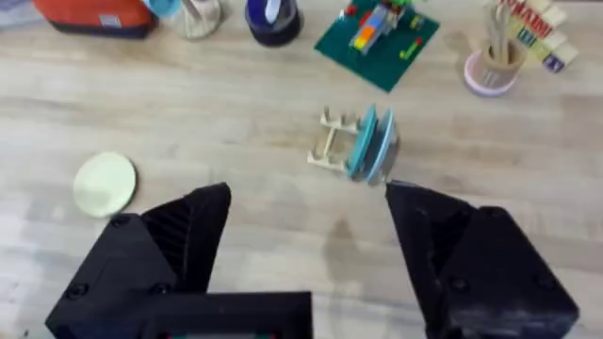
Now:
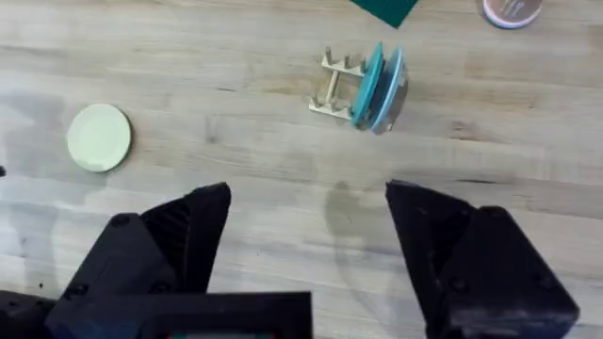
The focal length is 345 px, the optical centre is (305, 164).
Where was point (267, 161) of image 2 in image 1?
[265, 210]
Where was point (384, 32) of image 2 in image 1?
[377, 96]
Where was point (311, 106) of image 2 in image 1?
[309, 159]
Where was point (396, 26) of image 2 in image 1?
[387, 91]
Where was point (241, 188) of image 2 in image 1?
[239, 236]
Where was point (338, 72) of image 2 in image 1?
[335, 129]
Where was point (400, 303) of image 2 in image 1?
out of view
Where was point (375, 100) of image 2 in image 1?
[369, 154]
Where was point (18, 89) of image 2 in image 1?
[33, 137]
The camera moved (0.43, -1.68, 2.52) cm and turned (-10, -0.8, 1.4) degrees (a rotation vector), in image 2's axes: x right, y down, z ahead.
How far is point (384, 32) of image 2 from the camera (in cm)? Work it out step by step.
Same point in image 1: (377, 96)
Lens distortion: small
Without the rotation = (377, 96) rotated by (10, 0.8, -1.4) degrees = (383, 28)
Parallax in y = 28 − 32 = -4 px, too small to triangulate
Estimated depth ≈ 53.0 cm
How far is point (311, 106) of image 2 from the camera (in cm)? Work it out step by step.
Same point in image 1: (309, 159)
Lens distortion: small
Without the rotation = (309, 159) rotated by (10, 0.8, -1.4) degrees = (313, 98)
Parallax in y = 98 − 106 = -8 px, too small to triangulate
Estimated depth ≈ 52.7 cm
